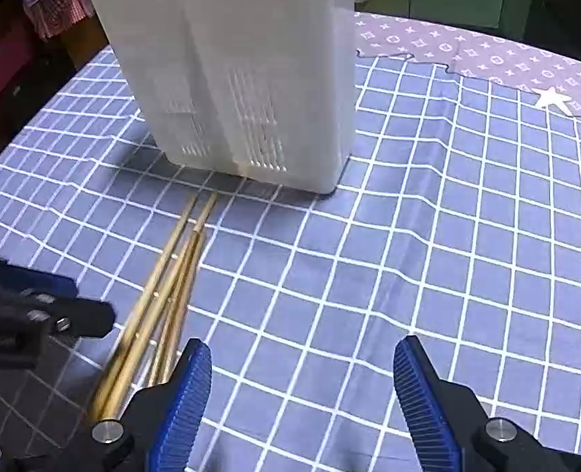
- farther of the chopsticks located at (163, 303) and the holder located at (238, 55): The chopsticks
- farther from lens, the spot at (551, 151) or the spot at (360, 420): The spot at (551, 151)
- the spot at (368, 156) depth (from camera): 0.29 m
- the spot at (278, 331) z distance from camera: 0.22 m
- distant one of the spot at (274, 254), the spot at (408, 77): The spot at (408, 77)
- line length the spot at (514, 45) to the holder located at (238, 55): 0.32 m
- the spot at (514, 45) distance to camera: 0.36 m
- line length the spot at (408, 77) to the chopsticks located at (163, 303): 0.27 m
